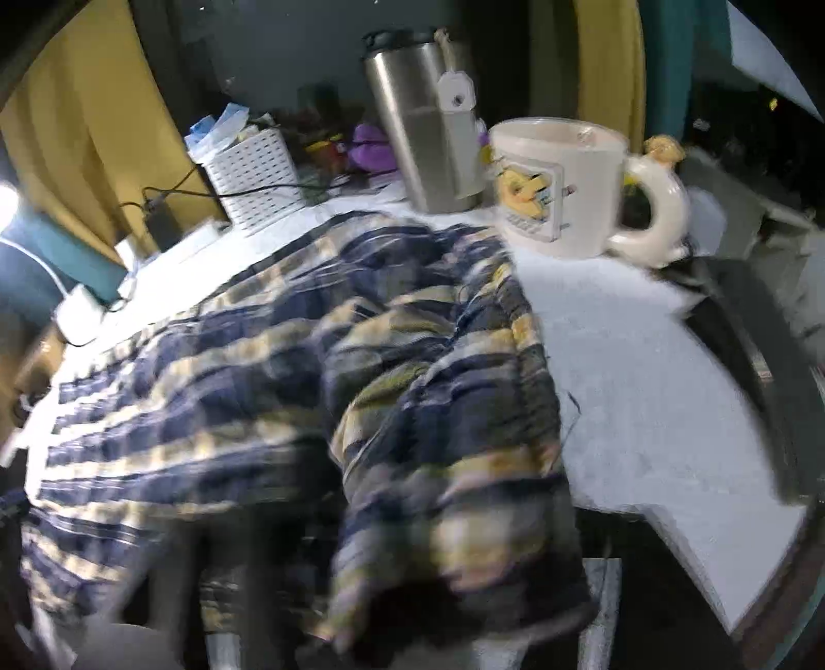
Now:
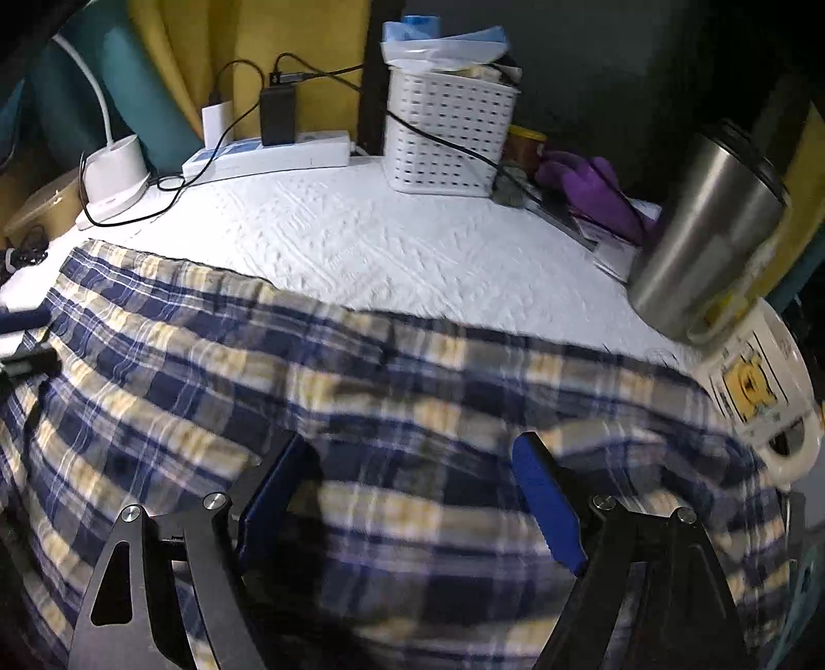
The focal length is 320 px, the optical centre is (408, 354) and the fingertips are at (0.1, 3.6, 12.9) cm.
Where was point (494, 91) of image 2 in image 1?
[260, 139]
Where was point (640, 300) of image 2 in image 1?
[421, 203]
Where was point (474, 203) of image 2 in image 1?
[292, 216]
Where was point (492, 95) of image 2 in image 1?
[260, 143]
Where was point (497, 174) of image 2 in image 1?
[299, 188]
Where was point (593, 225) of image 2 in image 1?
[384, 175]
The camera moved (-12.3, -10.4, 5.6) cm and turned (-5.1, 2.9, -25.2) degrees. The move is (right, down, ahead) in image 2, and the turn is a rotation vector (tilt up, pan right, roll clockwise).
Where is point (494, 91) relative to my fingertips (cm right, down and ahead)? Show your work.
Match in image 1: (260, 139)
Lens distortion: too large to triangulate
Estimated depth ≈ 18.0 cm
Right of the camera ≈ 6.8 cm
Down from the camera ≈ -20.7 cm
Offset = (right, down, depth) - fingertips = (6.8, -20.7, 18.0) - (0.1, 3.6, 12.9) = (6.7, -24.3, 5.1) cm
Would closing now pinch that exact spot? no
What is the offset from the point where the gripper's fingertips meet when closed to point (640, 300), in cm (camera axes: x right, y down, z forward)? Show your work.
Match in image 1: (421, 203)
Lens distortion: too large to triangulate
Estimated depth ≈ 19.5 cm
Right of the camera ≈ 17.9 cm
Down from the camera ≈ -4.1 cm
Offset = (right, down, depth) - fingertips = (17.9, -4.1, 19.5) - (0.1, 3.6, 12.9) = (17.8, -7.7, 6.6) cm
Would closing now pinch that exact spot? no
